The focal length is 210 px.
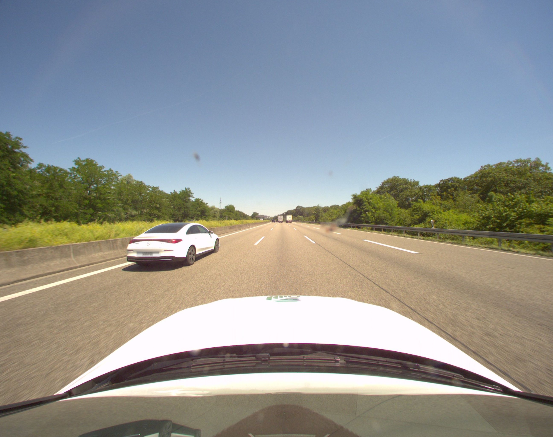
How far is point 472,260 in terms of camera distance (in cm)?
729

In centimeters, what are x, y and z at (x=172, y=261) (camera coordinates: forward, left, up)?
(599, 311, -125)

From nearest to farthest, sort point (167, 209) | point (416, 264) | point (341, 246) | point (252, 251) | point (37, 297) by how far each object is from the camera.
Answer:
point (37, 297) < point (416, 264) < point (252, 251) < point (341, 246) < point (167, 209)

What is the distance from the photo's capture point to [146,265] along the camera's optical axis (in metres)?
4.81

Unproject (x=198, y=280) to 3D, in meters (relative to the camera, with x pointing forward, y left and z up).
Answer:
(5.22, 2.06, -1.57)

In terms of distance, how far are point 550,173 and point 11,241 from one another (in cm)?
6775

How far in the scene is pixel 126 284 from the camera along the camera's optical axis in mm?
4935

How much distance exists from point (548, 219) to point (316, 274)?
14518mm

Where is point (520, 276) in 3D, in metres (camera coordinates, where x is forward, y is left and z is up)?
(5.27, -6.12, -1.48)

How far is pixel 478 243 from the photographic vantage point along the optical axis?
1121 cm

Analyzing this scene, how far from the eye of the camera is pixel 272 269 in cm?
632

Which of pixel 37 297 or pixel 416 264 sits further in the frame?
pixel 416 264

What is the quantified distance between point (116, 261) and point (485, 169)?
61460mm

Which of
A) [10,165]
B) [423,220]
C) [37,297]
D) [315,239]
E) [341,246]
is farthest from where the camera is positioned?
[10,165]

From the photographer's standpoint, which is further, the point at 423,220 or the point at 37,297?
the point at 423,220

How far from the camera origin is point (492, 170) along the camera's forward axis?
39.2m

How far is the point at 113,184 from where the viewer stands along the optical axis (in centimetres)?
3511

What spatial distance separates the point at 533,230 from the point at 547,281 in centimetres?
883

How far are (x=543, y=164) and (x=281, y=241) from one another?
189 ft

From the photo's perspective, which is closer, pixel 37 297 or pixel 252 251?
pixel 37 297

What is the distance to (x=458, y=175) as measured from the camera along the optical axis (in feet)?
172

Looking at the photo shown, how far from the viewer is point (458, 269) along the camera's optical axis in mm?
5984

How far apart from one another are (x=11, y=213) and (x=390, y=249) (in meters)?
38.7
